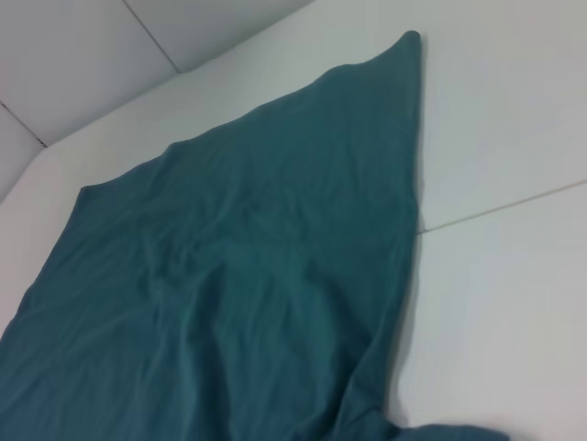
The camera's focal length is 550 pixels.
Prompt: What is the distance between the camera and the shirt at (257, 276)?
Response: 45.4 cm

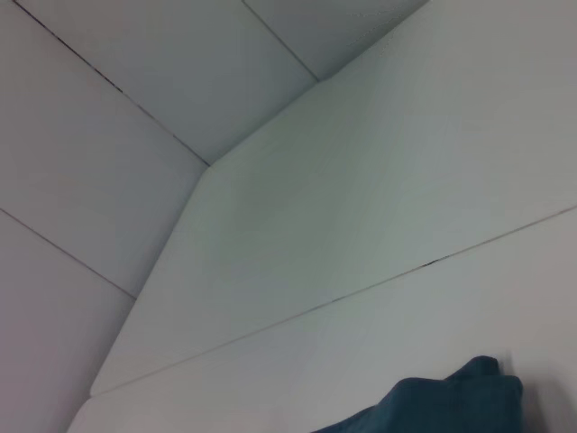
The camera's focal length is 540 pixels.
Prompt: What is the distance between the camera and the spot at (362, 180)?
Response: 65.7 cm

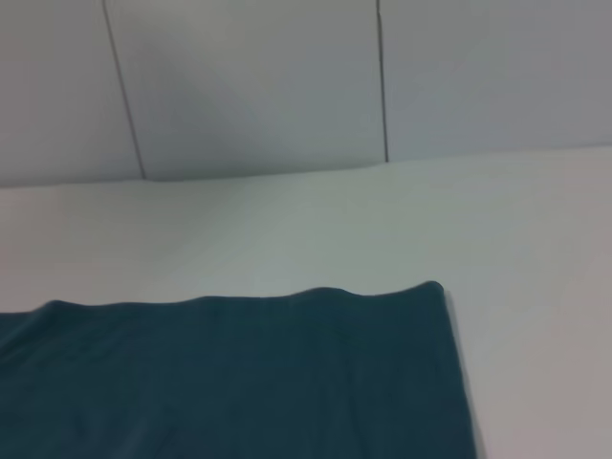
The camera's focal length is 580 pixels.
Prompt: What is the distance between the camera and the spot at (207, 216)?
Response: 73.8 cm

